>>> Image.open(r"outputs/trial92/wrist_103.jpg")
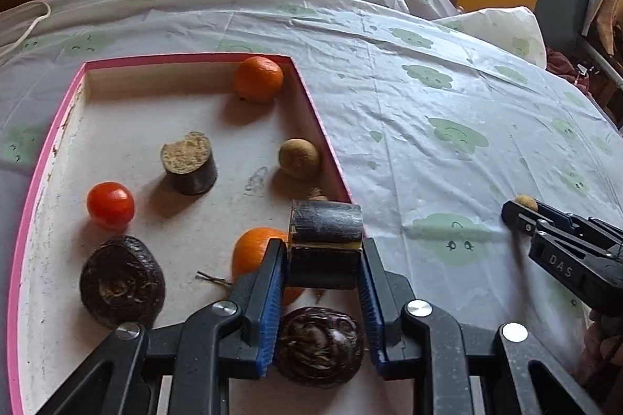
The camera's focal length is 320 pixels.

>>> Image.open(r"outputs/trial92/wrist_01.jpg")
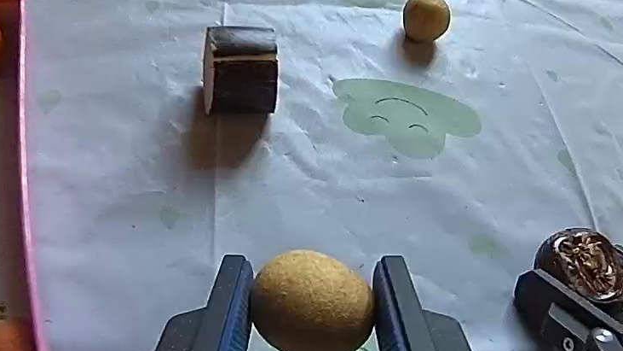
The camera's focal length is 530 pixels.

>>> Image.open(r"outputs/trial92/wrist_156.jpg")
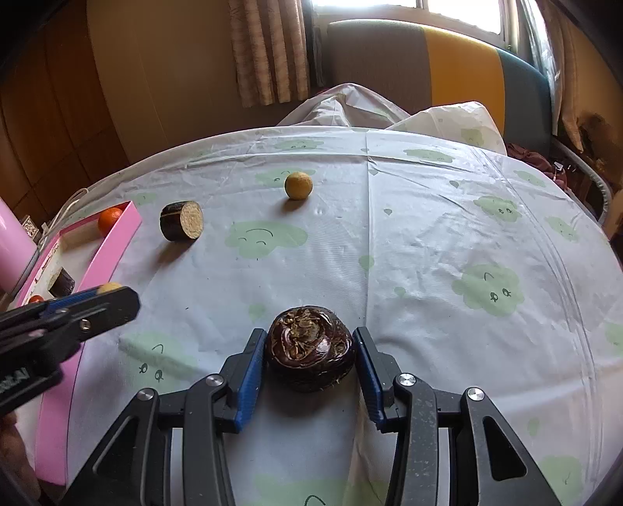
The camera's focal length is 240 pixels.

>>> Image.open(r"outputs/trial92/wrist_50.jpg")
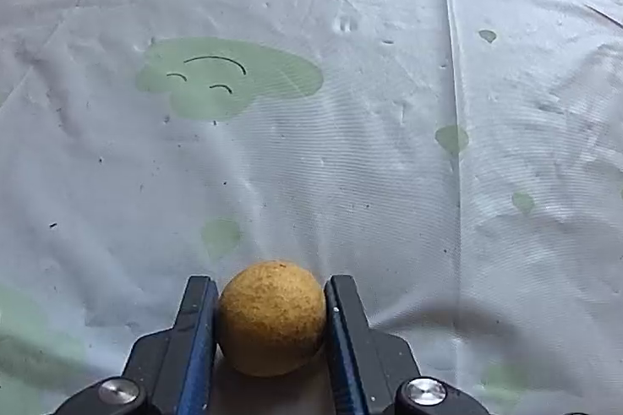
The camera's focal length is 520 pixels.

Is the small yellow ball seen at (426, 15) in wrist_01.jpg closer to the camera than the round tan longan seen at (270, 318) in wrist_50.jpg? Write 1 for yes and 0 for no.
0
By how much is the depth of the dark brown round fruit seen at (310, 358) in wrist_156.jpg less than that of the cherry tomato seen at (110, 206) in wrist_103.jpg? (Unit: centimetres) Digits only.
5.0
